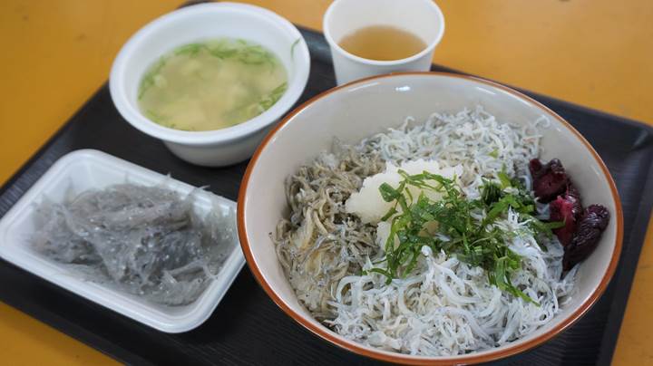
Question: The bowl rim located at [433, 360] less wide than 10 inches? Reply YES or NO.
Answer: YES

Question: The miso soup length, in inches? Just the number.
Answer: 3.6

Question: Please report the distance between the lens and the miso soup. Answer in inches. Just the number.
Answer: 19.3

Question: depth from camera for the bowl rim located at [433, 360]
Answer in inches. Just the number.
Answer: 12.6

